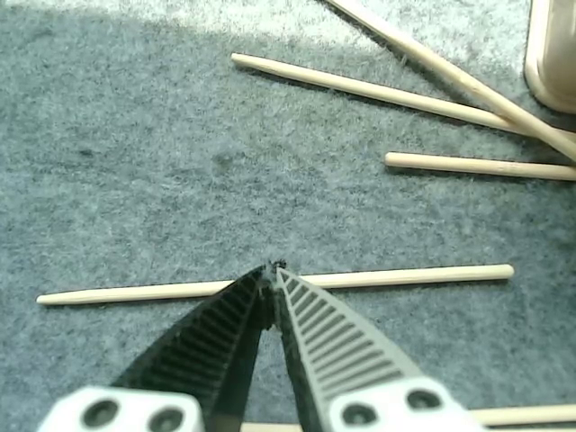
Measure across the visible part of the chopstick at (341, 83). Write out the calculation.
Physical size ≈ 12.5 cm
Endpoints: (231, 57), (518, 126)
Size in pixels = √((518 − 231)² + (126 − 57)²) = 295 px
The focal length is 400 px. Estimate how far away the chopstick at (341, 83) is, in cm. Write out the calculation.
Distance from the camera = focal length × physical size / size in pixels = 400 × 12.5 / 295 = 16.9 cm
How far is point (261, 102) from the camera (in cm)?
18.0
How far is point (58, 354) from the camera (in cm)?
16.9
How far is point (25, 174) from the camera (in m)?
0.183
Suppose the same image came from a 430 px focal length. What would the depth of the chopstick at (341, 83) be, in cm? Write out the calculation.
Distance from the camera = focal length × physical size / size in pixels = 430 × 12.5 / 295 = 18.2 cm
